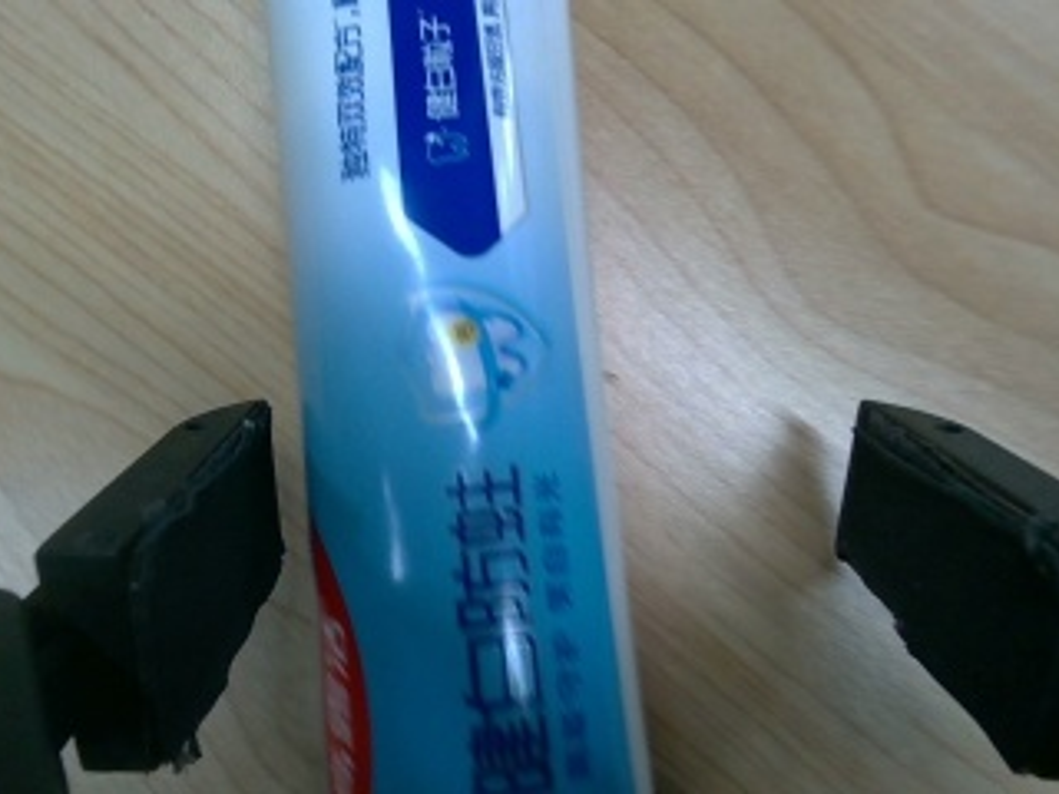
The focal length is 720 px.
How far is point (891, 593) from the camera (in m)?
0.08
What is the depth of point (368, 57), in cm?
8.7
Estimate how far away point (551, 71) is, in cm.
9.0
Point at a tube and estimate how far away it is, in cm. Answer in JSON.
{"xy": [458, 411], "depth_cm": 7.9}
